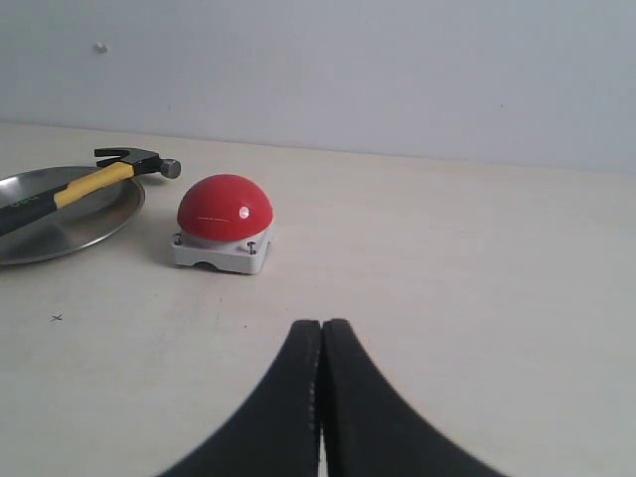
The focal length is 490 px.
Q1. Which direction, right or left, would a camera pan that heads toward the plate at (91,219)?
A1. left

Q2. What sign is the plate at (91,219)'s horizontal offset from centre if rightward counts as positive, negative or positive?
A2. negative

